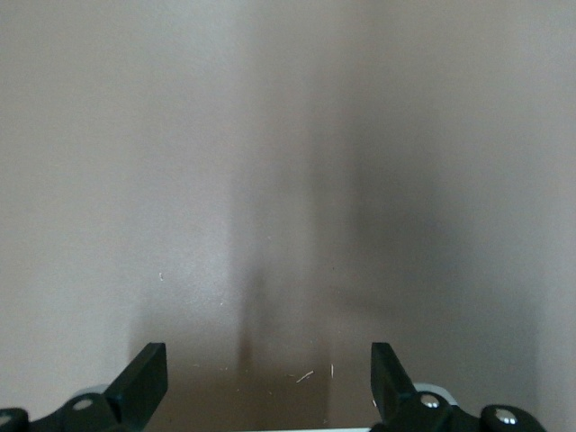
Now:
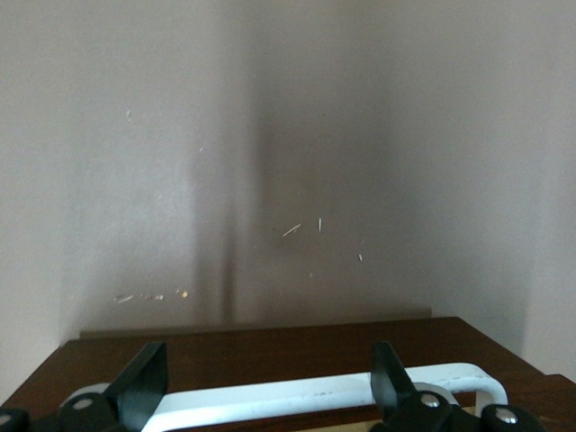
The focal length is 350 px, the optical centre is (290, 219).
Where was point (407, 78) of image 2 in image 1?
[412, 231]
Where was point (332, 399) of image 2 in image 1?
out of view
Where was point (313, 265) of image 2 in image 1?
[328, 411]
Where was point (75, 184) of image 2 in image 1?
[113, 336]
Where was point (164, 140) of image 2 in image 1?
[191, 297]
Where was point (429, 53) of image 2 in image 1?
[433, 207]
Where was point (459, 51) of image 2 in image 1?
[462, 204]
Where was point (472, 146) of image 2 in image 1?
[484, 290]
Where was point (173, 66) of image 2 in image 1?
[201, 233]
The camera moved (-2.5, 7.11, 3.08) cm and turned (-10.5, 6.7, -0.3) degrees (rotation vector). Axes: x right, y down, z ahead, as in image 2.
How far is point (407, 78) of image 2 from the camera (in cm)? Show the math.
In image 1: (412, 231)
Lens distortion: small
Corrected for the turn = (412, 231) rotated by (10.5, -6.7, 0.3) degrees = (369, 168)
Shift in y = 168 − 78 = 90 px
Pixels from centre = 168 − 219 = -51 px
Depth = (focal length × move down − pixels from centre × move ahead) ÷ shift = (350 × 7.11 − (-51) × 3.08) ÷ 90 = (2488.5 − (-157.08)) ÷ 90 = 2645.58 ÷ 90 = 29.4 cm
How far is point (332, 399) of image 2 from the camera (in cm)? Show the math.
In image 1: out of view, so can't triangulate
Depth ≈ 15.5 cm
